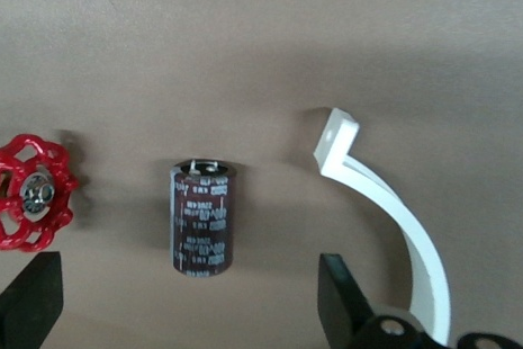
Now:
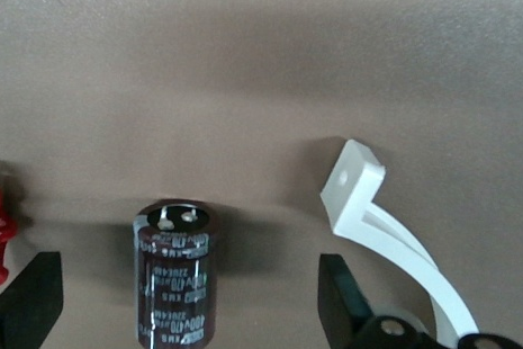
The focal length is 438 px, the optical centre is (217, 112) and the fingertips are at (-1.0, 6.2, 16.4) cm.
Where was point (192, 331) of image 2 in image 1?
[215, 254]
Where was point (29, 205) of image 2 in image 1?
[87, 165]
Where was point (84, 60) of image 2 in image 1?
[132, 51]
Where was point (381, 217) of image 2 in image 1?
[357, 167]
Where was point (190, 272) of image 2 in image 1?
[213, 205]
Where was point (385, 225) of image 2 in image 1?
[360, 170]
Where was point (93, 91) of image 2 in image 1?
[139, 75]
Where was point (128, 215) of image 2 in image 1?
[164, 172]
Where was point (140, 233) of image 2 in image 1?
[175, 177]
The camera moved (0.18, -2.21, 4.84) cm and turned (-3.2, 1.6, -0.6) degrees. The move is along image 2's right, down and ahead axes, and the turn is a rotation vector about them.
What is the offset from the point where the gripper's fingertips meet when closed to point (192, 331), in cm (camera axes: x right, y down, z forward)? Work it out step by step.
In image 1: (215, 254)
Lens distortion: small
Corrected for the turn = (215, 254) rotated by (3.2, -1.6, 0.6) degrees = (202, 227)
Shift in y = 227 − 331 = -104 px
Pixels from centre = 227 − 112 = 115 px
Depth = (focal length × move down − pixels from centre × move ahead) / shift = (438 × (-2.21) − 115 × 4.84) / (-104) = (-967.98 − 556.6) / (-104) = -1524.58 / (-104) = 14.7 cm
Right of the camera = (x − centre x) × depth / focal length = (192 − 217) × 14.7 / 438 = -0.8 cm
Down from the camera = (y − centre y) × depth / focal length = (331 − 112) × 14.7 / 438 = 7.3 cm
Offset = (right, down, depth) − fingertips = (-0.8, 7.3, 14.7) − (-1.0, 6.2, 16.4) = (0.2, 1.1, -1.7) cm
Between the fingers? yes
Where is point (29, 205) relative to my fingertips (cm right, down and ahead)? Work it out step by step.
In image 1: (87, 165)
Lens distortion: small
Corrected for the turn = (87, 165) rotated by (3.2, -1.6, 0.6) degrees = (74, 139)
Shift in y = 139 − 205 = -66 px
Pixels from centre = 139 − 112 = 27 px
Depth = (focal length × move down − pixels from centre × move ahead) / shift = (438 × (-2.21) − 27 × 4.84) / (-66) = (-967.98 − 130.68) / (-66) = -1098.66 / (-66) = 16.6 cm
Right of the camera = (x − centre x) × depth / focal length = (29 − 217) × 16.6 / 438 = -7.1 cm
Down from the camera = (y − centre y) × depth / focal length = (205 − 112) × 16.6 / 438 = 3.5 cm
Offset = (right, down, depth) − fingertips = (-7.1, 3.5, 16.6) − (-1.0, 6.2, 16.4) = (-6.1, -2.7, 0.2) cm
Between the fingers? no
